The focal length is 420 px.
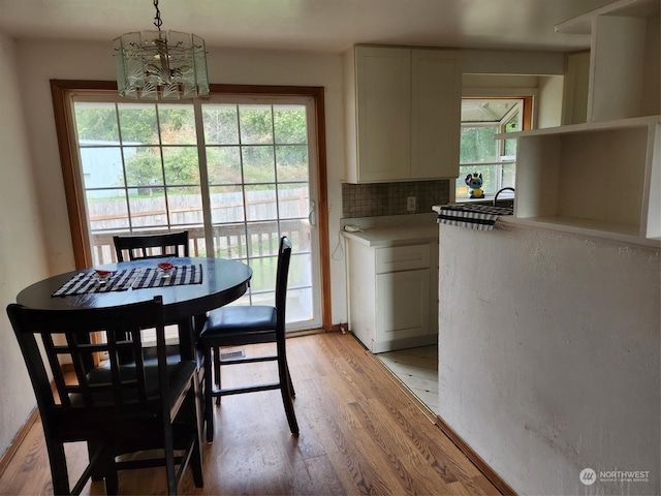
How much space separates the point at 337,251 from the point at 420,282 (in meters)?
0.74

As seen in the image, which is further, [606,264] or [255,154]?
[255,154]

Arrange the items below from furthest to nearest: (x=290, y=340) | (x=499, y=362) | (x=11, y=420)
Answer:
1. (x=290, y=340)
2. (x=11, y=420)
3. (x=499, y=362)

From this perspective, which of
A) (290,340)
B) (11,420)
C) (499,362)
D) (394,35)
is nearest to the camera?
(499,362)

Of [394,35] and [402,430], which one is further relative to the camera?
[394,35]

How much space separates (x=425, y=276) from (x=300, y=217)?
107cm

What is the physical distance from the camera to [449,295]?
1.99m

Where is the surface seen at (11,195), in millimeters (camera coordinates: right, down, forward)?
(-1775, -290, 2338)

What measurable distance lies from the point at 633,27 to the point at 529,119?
109 inches

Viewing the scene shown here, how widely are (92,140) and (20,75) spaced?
0.52m

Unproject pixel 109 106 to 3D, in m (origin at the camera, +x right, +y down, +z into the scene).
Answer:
(-1.49, -0.95, 2.83)

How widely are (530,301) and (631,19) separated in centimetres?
91

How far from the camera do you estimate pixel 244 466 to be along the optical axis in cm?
193

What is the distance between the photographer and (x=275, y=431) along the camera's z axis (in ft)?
7.16

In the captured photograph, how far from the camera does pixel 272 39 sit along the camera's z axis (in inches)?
107

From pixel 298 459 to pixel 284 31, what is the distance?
2390 mm

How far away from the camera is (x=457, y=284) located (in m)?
1.93

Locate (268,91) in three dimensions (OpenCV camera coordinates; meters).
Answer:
(-0.45, -1.12, 3.01)

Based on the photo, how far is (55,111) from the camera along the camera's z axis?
2.68 meters

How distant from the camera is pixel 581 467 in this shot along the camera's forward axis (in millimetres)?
1359

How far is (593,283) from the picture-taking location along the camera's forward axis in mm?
1259

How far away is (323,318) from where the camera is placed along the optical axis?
11.5ft

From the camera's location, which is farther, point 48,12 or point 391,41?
point 391,41
